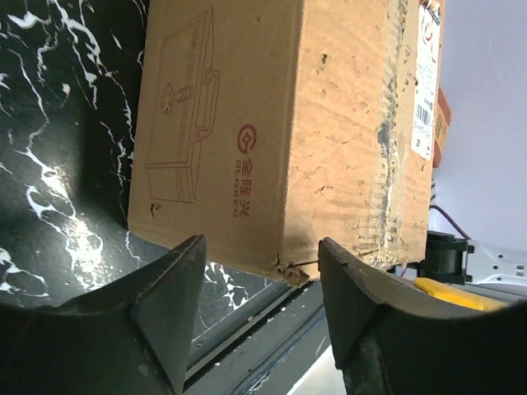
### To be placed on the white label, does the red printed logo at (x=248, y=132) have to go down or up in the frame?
up

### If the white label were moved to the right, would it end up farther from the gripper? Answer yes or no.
yes

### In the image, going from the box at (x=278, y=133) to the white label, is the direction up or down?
up

